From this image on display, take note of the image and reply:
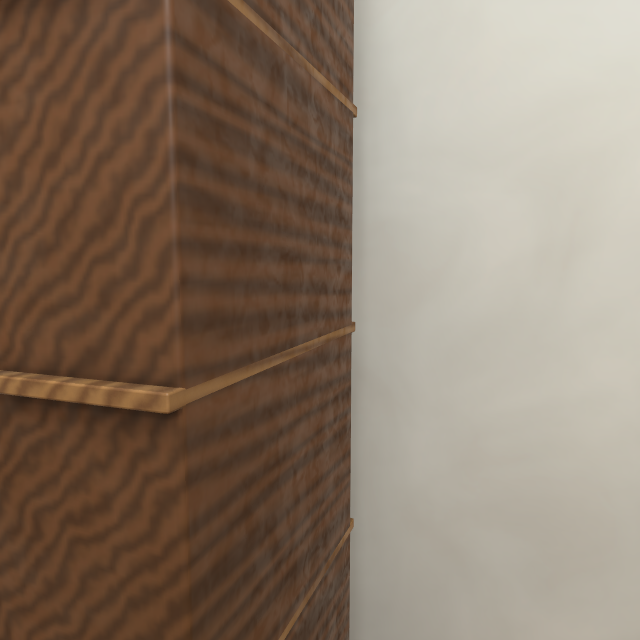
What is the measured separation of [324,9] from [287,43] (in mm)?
171

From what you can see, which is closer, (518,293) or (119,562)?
(119,562)

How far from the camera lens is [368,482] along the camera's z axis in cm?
113.5

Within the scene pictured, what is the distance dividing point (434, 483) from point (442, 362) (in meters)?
0.25

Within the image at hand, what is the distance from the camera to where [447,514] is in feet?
3.55

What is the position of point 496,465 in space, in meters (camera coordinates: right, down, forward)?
(0.347, 0.286, 1.037)

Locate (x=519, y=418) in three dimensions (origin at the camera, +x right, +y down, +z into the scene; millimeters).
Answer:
(383, 189, 1012)

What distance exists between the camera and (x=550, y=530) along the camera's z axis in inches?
39.94

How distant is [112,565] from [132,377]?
204mm

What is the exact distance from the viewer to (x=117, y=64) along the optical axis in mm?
478

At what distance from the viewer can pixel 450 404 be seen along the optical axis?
3.463ft

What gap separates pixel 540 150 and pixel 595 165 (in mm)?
96

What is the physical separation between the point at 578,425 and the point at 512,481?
166 millimetres

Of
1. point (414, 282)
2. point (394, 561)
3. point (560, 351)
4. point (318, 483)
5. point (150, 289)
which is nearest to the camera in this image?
point (150, 289)

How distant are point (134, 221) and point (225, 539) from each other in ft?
1.15

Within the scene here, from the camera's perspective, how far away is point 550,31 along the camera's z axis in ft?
3.03

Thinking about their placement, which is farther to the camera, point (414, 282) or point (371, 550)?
point (371, 550)

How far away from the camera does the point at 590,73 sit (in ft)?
2.99

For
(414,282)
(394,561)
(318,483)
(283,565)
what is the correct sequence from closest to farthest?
(283,565) < (318,483) < (414,282) < (394,561)

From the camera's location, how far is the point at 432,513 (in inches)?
43.02

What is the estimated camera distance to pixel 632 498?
37.74 inches

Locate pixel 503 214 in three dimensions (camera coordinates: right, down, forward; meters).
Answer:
(0.342, -0.197, 0.983)

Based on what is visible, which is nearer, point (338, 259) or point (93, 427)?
point (93, 427)
